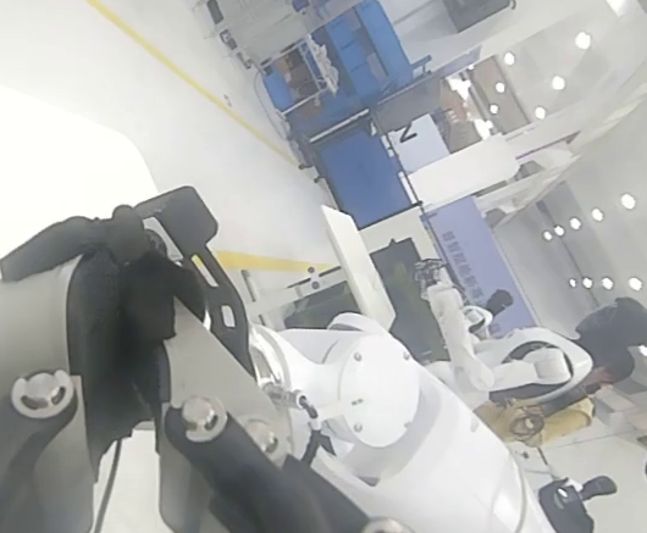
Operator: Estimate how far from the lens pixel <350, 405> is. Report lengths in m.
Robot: 0.364 m
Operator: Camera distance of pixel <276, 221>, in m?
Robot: 4.396 m
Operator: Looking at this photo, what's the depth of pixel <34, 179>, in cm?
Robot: 47.4 cm
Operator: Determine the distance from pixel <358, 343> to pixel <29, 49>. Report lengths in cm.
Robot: 214.4 cm
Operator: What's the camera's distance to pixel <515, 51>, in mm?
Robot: 6815 mm
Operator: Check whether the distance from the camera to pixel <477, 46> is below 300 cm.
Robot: no
